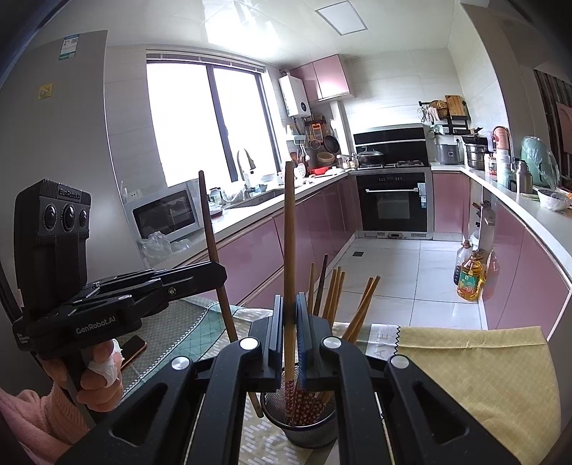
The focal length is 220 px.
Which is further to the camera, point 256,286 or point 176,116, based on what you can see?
point 176,116

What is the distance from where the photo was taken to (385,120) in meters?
2.113

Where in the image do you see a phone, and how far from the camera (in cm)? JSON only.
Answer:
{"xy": [132, 349], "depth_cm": 39.3}

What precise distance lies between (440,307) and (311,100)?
8.388 ft

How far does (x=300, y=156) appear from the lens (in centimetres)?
227.4

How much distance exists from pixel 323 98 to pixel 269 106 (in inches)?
26.49

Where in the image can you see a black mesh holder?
(315, 435)

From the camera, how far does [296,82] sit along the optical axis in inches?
81.12

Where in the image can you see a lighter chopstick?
(290, 250)

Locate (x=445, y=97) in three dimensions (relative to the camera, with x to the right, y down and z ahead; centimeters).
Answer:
(183.8, -172.5, 156.5)

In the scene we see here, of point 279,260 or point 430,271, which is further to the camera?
point 430,271

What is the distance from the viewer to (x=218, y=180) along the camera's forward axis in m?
1.689

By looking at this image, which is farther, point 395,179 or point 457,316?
point 395,179

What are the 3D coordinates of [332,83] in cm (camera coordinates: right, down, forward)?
(54.1, -192.3, 201.3)

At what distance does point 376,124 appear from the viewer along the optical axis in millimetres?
2199

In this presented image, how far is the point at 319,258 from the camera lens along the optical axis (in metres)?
1.719

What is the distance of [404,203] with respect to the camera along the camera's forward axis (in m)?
1.990

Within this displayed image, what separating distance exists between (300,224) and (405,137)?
68.65 inches

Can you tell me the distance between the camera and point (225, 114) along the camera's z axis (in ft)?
5.503

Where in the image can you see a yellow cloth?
[483,376]

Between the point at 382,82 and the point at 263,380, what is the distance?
297.7cm
